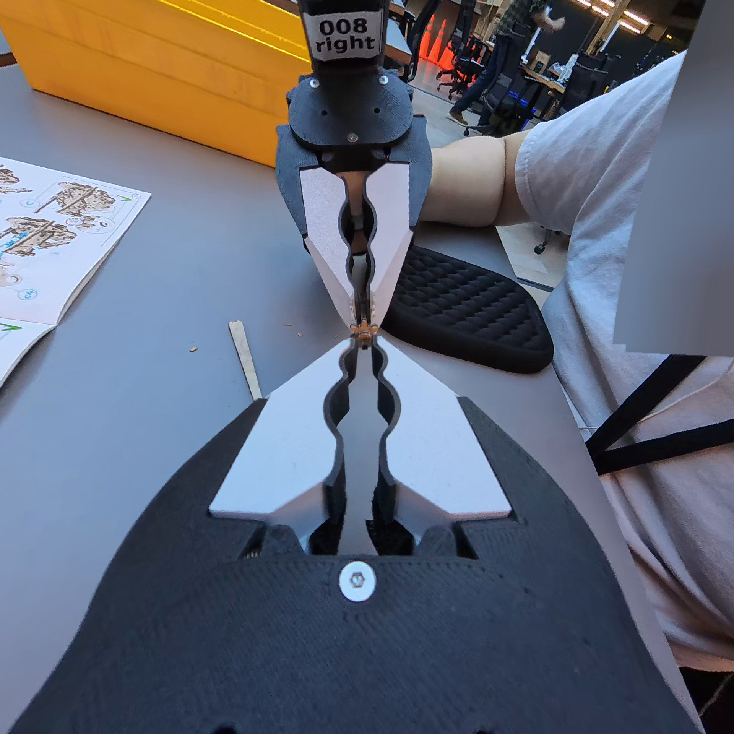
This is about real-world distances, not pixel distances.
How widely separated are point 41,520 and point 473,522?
168 millimetres

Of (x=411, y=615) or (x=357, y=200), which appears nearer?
(x=411, y=615)

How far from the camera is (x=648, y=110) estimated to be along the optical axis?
0.25 metres

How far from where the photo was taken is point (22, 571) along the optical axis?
11.5cm

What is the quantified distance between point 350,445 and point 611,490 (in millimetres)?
211

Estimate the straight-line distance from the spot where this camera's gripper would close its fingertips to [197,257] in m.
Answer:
0.17

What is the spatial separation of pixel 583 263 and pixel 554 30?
539.6 cm

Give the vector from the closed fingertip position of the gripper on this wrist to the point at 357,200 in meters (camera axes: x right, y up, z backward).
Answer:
(-0.006, 0.097, -0.054)

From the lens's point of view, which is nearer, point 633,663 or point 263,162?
point 633,663

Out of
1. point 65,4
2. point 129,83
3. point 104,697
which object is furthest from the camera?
point 129,83

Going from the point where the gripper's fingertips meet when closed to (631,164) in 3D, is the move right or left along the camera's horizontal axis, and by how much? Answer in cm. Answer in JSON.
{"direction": "right", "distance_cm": 22.2}

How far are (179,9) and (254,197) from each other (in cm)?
13.9

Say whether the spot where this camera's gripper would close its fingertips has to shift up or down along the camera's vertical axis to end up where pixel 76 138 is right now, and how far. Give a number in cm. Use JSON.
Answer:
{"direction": "up", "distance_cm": 19.2}

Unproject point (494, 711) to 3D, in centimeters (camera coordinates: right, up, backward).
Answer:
(1.6, -4.3, -3.8)

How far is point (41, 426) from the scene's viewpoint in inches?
5.62

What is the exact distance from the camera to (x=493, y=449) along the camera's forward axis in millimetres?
78

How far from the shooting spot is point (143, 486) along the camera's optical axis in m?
0.14

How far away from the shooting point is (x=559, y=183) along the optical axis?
1.061 feet

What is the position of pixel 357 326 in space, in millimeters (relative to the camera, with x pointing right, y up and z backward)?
(-5, 22, -169)

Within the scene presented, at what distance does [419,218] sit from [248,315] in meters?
0.26

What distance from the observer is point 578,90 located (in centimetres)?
255.7

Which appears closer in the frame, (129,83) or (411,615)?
(411,615)

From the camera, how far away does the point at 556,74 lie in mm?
3644

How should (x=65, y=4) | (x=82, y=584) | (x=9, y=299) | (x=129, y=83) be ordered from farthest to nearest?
(x=129, y=83) > (x=65, y=4) > (x=9, y=299) > (x=82, y=584)

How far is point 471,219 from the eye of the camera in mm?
393

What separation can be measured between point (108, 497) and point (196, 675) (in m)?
0.13

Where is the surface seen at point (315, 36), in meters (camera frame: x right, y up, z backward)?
(-0.027, 0.173, -0.161)
